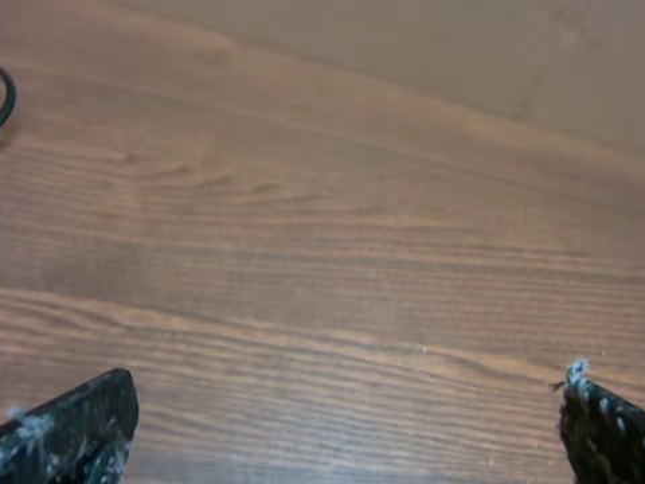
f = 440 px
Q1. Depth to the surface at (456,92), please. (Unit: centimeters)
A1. The depth is 53.5 cm.

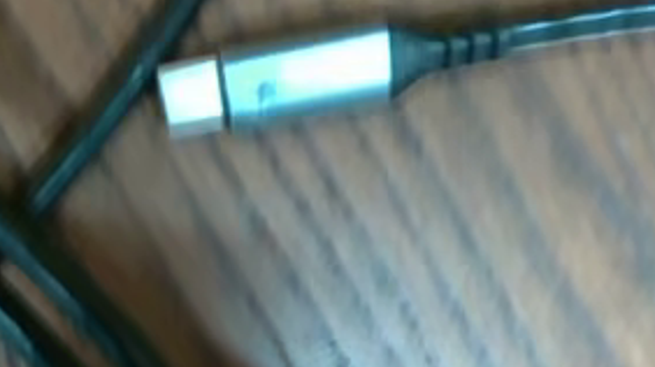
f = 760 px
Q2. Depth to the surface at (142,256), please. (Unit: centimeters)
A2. The depth is 9.4 cm.

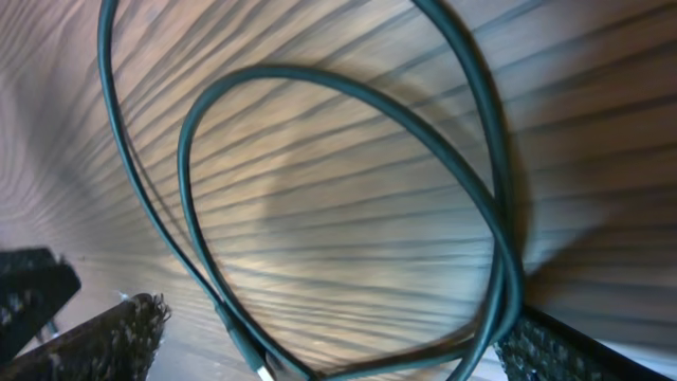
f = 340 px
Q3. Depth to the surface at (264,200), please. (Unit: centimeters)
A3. The depth is 13.1 cm.

